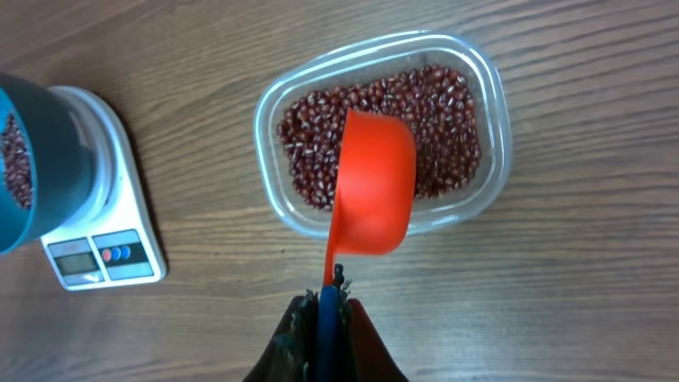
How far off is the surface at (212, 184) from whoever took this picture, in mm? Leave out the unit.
342
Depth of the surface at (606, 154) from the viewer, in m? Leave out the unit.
0.240
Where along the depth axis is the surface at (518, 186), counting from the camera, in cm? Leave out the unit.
26.0
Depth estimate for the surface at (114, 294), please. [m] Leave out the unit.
0.408
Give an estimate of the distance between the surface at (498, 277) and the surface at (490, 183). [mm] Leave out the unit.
111
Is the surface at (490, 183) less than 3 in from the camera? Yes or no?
No.
